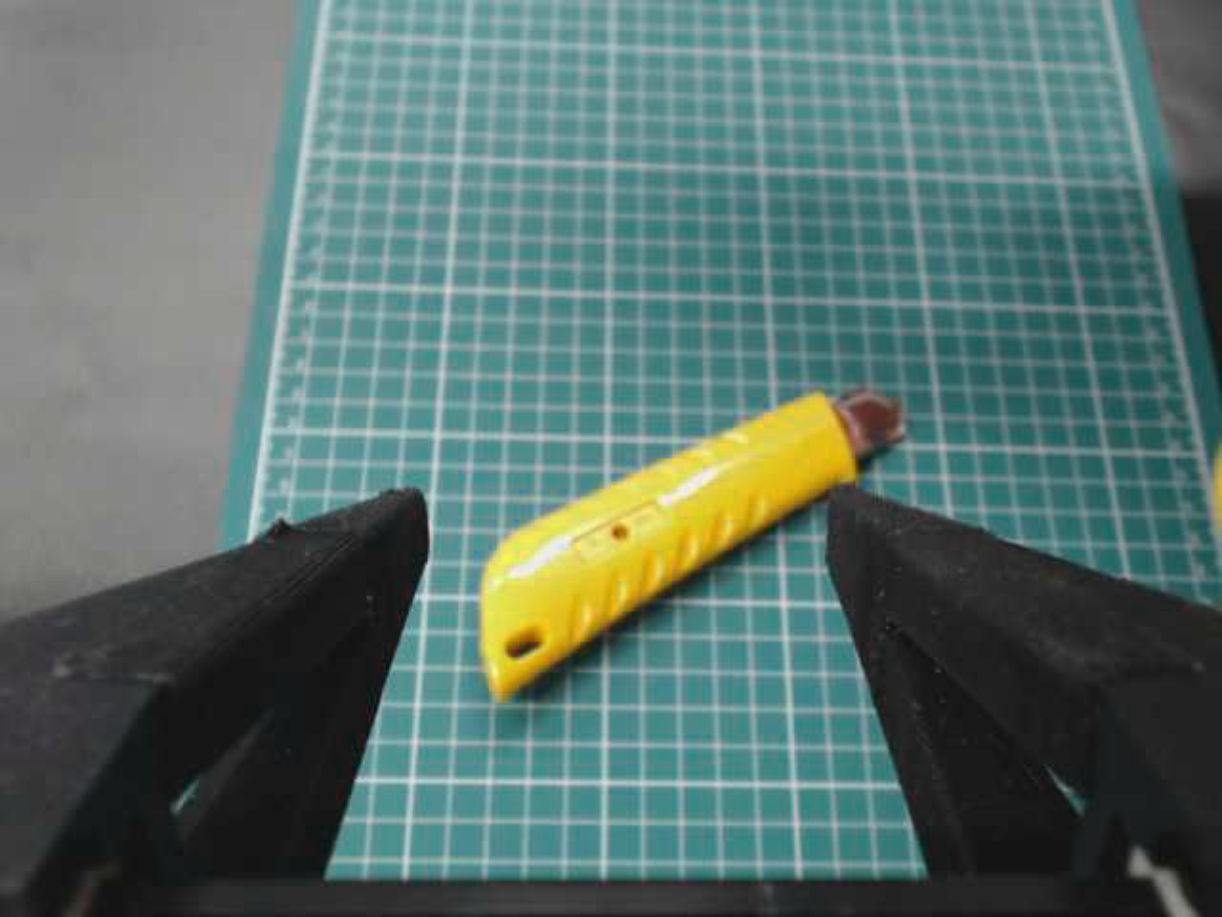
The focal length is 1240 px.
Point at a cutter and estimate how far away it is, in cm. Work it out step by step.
Location: (671, 533)
Edges: (644, 469), (704, 564)
Apparent size = sqrt((704 - 644)^2 + (564 - 469)^2) = 112 px
Actual size ≈ 3.0 cm
Depth = focal length * actual size / apparent size = 1240 * 3.0 / 112 = 33.2 cm
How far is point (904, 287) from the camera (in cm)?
37.7
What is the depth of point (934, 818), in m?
0.123
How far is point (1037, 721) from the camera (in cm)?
10.0
